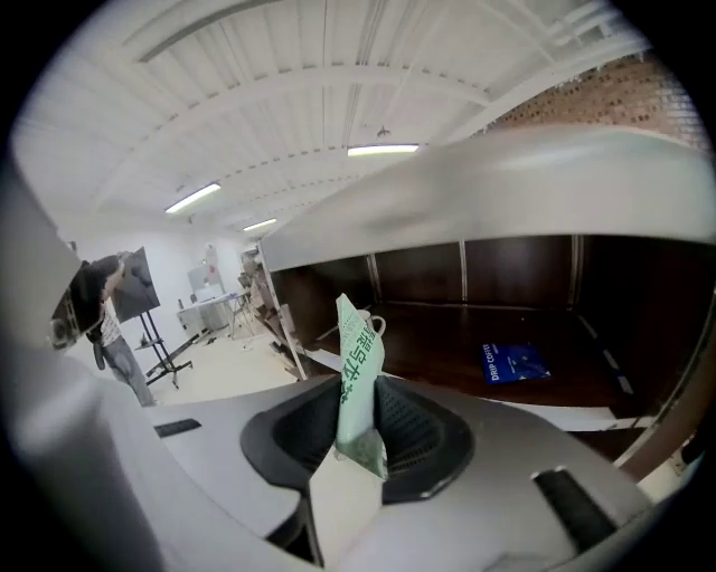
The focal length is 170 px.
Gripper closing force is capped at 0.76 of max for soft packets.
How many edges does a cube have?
A cube has 12 edges.
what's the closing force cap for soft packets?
0.76 of max
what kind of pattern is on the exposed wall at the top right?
Brickwork
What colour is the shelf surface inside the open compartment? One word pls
Brown
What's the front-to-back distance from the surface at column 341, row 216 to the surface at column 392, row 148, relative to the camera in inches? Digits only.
79.7
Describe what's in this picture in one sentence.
A wrist or hand-held gripper holds a light green packet in front of a dark brown compartment with a blue packet lying in it, with a person and a white workshop-like room in the background.
